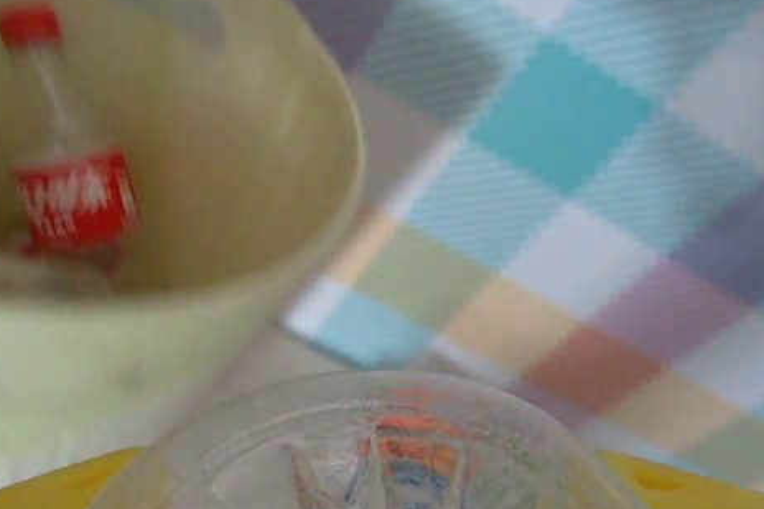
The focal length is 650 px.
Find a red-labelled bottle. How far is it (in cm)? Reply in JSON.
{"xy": [71, 180], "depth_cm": 34.6}
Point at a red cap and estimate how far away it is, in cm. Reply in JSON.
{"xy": [25, 23], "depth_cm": 34.2}
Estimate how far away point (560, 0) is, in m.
0.37
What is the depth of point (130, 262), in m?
0.44
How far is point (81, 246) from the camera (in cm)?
35.8
